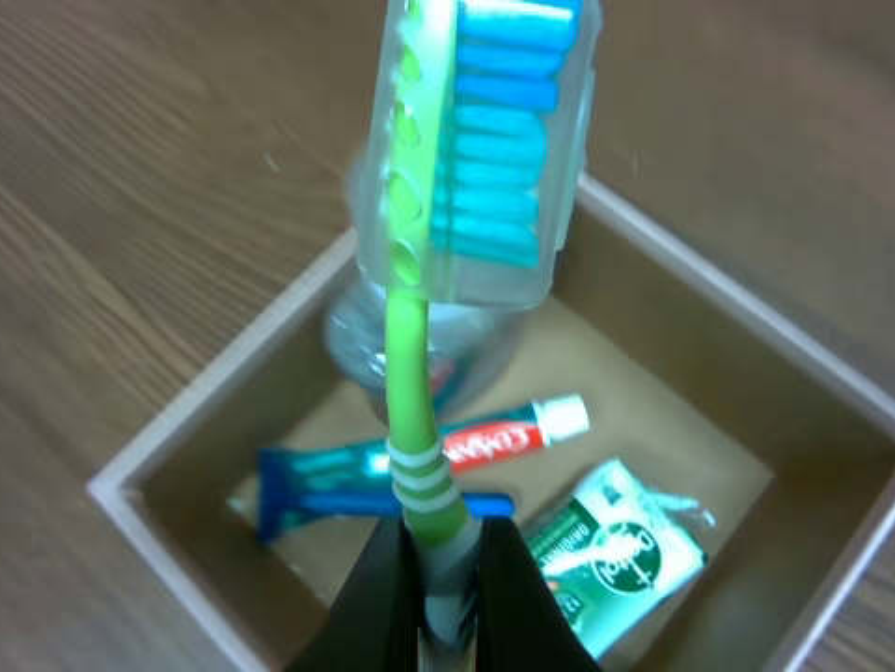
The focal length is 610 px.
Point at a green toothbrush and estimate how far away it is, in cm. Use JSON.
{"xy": [411, 374], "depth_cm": 7.7}
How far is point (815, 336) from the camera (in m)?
0.298
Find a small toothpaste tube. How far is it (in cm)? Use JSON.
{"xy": [504, 439], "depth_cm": 27.0}
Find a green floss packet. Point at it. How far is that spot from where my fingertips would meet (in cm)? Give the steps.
Where the fingertips would meet: at (442, 555), depth ≈ 9.5 cm
Green floss packet: at (618, 549), depth ≈ 23.8 cm
Forward = object depth - fingertip depth = 23.8 - 9.5 = 14.3 cm
Right of the fingertips ≈ 6.9 cm
Down from the fingertips ≈ 5.0 cm
Straight-line distance = √(forward² + right² + down²) = √(14.3² + 6.9² + 5.0²) = 16.6 cm
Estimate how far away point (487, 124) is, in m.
0.070
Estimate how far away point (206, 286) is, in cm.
32.0
